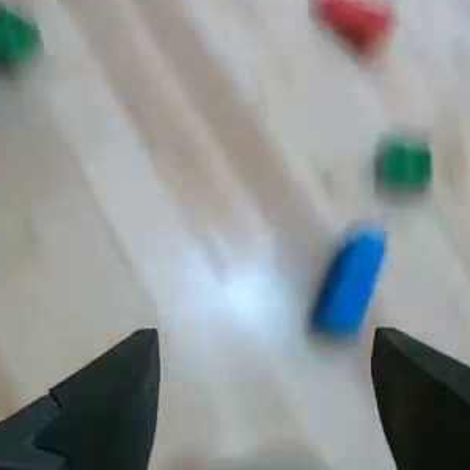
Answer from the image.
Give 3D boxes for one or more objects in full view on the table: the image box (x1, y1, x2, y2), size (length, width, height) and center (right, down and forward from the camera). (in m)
green block: [376, 137, 432, 193], [0.035, 0.032, 0.021], [0.114, -0.047, 0.359] m

